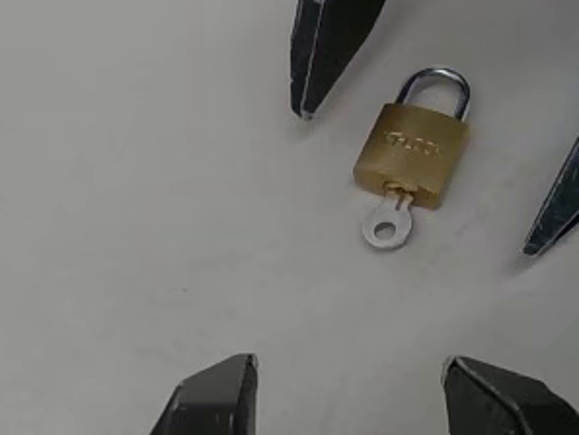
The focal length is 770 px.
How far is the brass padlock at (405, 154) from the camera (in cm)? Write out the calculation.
Real size ≈ 2.3 cm
Edges: (371, 137), (451, 177)
Apparent size = √((451 − 371)² + (177 − 137)²) = 89 px
Distance = focal length × real size ÷ apparent size = 770 × 2.3 ÷ 89 = 19.9 cm
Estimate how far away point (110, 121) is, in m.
0.215
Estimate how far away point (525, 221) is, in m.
0.185
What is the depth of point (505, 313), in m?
0.175
